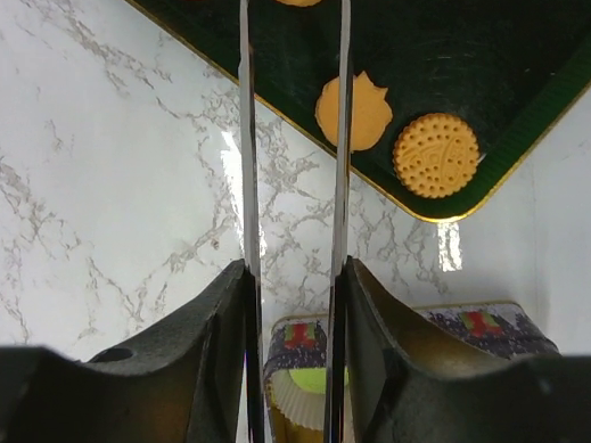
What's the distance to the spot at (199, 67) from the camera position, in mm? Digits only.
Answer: 257
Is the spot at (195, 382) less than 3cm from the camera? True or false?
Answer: false
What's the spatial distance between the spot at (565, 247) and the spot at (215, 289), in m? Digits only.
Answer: 0.252
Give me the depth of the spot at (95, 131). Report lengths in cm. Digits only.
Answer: 27.3
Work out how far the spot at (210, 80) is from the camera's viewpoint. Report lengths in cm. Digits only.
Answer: 25.9
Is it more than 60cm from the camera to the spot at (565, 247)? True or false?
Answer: false
